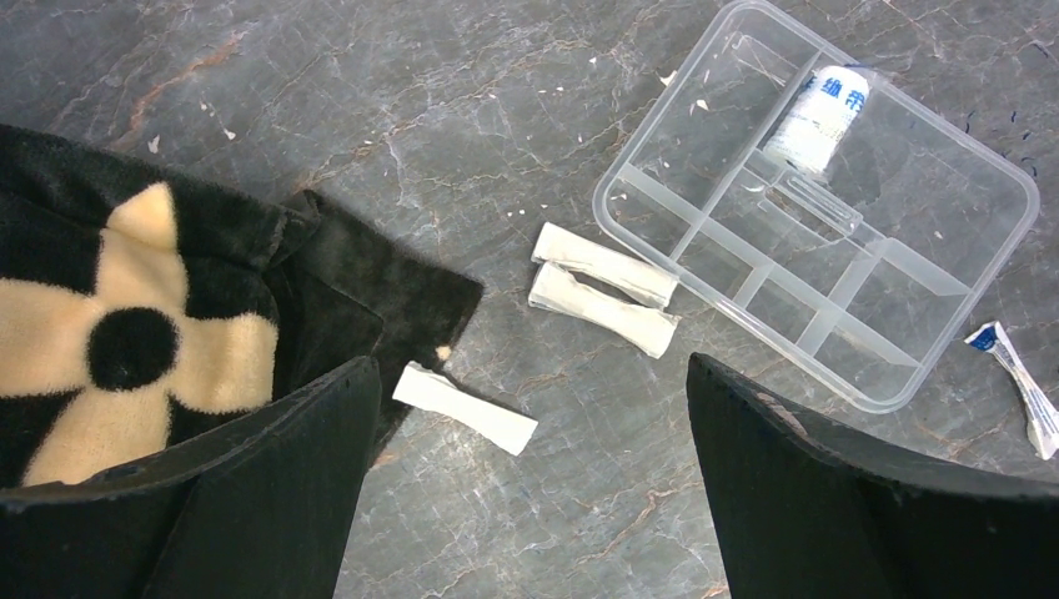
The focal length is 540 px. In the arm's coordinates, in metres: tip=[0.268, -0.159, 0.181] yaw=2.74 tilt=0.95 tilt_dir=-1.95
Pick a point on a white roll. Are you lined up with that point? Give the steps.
White roll: pixel (818, 115)
Where the gripper would land if it went straight down: (542, 351)
Error right in the image ~ 0.150 m
Error up in the image ~ 0.126 m
Image right, in the arm's axes = (cos(yaw), sin(yaw)) = (cos(2.74), sin(2.74)) = (-0.920, 0.391)
Image up, in the arm's axes = (-sin(yaw), cos(yaw)) = (-0.391, -0.920)
Move = error right * image right + error up * image up = 0.150 * (-0.920, 0.391) + 0.126 * (-0.391, -0.920) = (-0.187, -0.057) m
Target = tip + move = (0.268, -0.159) + (-0.187, -0.057) = (0.081, -0.216) m
Distance to move = sqrt((-0.187)**2 + (-0.057)**2) = 0.195 m
Lined up (within 0.02 m)? 0.195 >= 0.02, so no
